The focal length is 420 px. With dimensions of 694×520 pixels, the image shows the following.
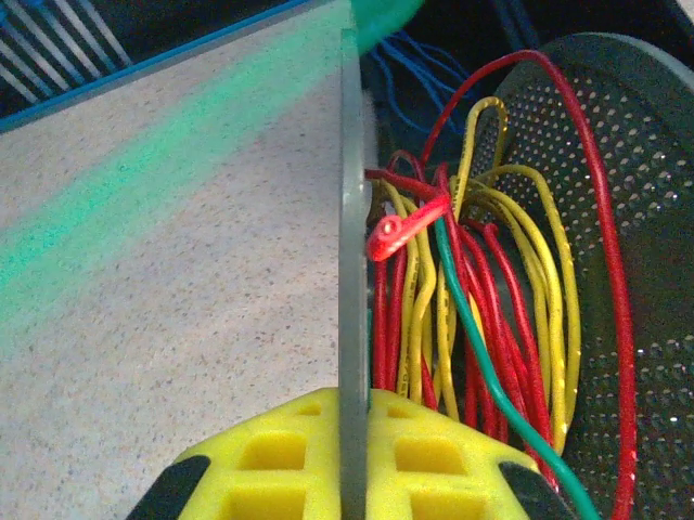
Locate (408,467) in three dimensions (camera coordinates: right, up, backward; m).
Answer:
(0.011, -0.036, -0.073)

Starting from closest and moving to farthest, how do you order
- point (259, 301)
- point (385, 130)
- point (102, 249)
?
point (385, 130) < point (259, 301) < point (102, 249)

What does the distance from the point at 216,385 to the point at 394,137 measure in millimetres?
234

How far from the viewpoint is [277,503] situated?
59 mm

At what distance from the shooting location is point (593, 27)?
39.9cm

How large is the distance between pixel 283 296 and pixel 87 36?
34.9 centimetres

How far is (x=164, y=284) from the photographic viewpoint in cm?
36.1

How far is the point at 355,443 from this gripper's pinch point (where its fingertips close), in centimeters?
3.9

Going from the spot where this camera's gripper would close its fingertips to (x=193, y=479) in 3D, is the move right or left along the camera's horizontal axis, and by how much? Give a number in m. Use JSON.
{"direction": "left", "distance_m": 0.023}

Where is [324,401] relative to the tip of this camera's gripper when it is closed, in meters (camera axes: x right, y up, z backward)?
(-0.006, 0.006, 0.010)

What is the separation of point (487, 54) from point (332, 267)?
230 millimetres

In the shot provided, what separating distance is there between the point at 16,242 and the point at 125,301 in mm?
135

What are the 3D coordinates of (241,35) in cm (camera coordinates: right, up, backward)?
(-11.7, 24.8, -46.3)

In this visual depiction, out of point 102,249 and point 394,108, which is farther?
point 102,249

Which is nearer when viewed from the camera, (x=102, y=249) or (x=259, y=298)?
(x=259, y=298)

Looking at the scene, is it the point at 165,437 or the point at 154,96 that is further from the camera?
the point at 154,96

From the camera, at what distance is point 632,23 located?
35.2 centimetres

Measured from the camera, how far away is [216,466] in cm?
6.1

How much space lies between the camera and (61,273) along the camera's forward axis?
0.38 meters

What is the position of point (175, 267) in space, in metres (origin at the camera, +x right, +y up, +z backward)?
(-0.149, -0.007, -0.366)

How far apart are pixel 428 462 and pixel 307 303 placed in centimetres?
27.6

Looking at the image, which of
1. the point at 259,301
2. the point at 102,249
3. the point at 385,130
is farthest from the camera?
the point at 102,249

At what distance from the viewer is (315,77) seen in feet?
1.40

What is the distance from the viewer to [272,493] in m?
0.06

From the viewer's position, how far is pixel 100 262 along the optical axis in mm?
375

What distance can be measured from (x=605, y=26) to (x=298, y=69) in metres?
0.29

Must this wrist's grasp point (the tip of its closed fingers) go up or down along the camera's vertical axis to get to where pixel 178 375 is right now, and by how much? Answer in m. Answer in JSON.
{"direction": "down", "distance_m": 0.058}
